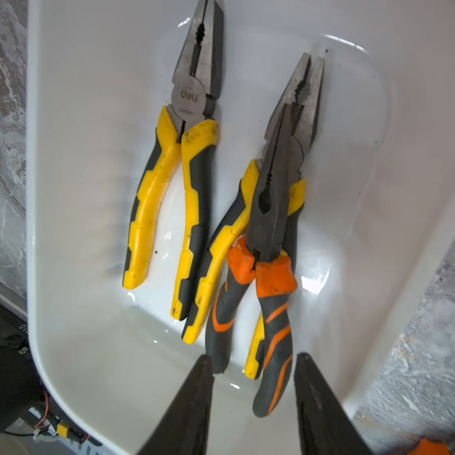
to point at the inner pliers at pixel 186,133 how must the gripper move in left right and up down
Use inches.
Left 1.6 in / up 2.6 in
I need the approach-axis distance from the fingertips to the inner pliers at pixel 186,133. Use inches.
3.2 in
